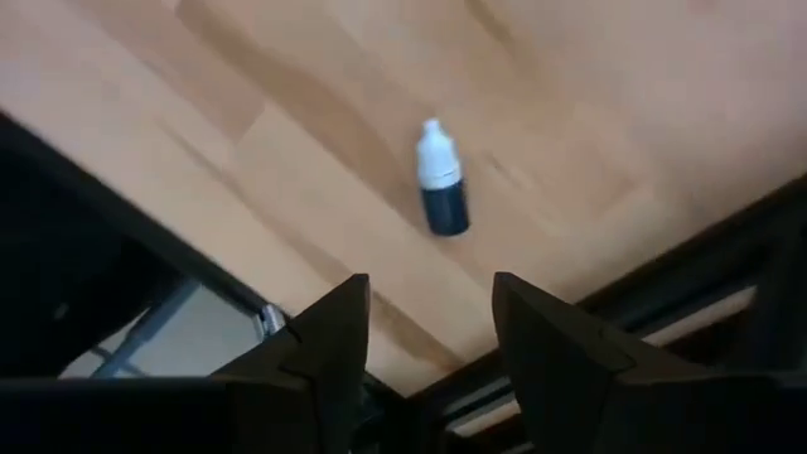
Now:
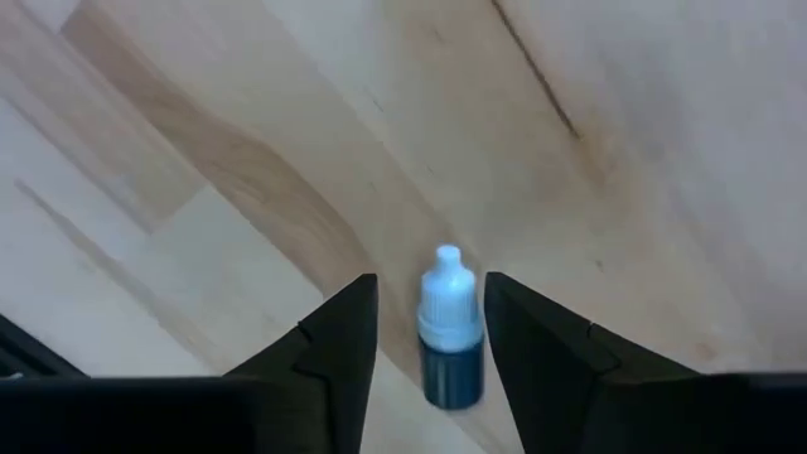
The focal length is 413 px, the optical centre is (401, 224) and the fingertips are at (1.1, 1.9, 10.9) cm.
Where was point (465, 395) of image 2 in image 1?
[459, 221]
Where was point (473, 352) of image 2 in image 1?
[457, 188]
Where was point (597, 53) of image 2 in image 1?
out of view
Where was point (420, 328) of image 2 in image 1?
[414, 178]
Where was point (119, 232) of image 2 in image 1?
[217, 146]
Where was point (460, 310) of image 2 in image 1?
[444, 161]
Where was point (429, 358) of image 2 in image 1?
[428, 197]
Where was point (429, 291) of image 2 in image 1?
[421, 152]
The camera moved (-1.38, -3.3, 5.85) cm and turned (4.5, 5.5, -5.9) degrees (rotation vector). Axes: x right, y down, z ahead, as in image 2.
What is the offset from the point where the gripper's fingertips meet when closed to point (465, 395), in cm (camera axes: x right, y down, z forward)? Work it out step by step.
Match in image 1: (459, 221)
Lens distortion: small
Corrected for the turn = (459, 221) rotated by (-4.5, -5.5, 5.9) degrees = (417, 257)
Parallax in y = 257 − 395 = -138 px
Pixels from centre = 257 − 224 = 33 px
Depth = (focal length × move down − pixels from centre × move ahead) / parallax = (413 × (-3.3) − 33 × 5.85) / (-138) = (-1362.9 − 193.05) / (-138) = -1555.95 / (-138) = 11.3 cm
Right of the camera = (x − centre x) × depth / focal length = (465 − 401) × 11.3 / 413 = 1.8 cm
Down from the camera = (y − centre y) × depth / focal length = (395 − 224) × 11.3 / 413 = 4.7 cm
From the fingertips = (right, down, depth) − fingertips = (1.8, 4.7, 11.3) − (1.1, 1.9, 10.9) = (0.7, 2.8, 0.4) cm
Between the fingers? no
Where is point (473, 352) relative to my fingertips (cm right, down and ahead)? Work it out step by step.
Match in image 1: (457, 188)
Lens distortion: small
Corrected for the turn = (457, 188) rotated by (-4.5, -5.5, 5.9) degrees = (419, 225)
Parallax in y = 225 − 352 = -127 px
Pixels from centre = 225 − 224 = 1 px
Depth = (focal length × move down − pixels from centre × move ahead) / parallax = (413 × (-3.3) − 1 × 5.85) / (-127) = (-1362.9 − 5.85) / (-127) = -1368.75 / (-127) = 10.8 cm
Right of the camera = (x − centre x) × depth / focal length = (473 − 401) × 10.8 / 413 = 1.9 cm
Down from the camera = (y − centre y) × depth / focal length = (352 − 224) × 10.8 / 413 = 3.3 cm
From the fingertips = (right, down, depth) − fingertips = (1.9, 3.3, 10.8) − (1.1, 1.9, 10.9) = (0.8, 1.4, -0.1) cm
Between the fingers? maybe
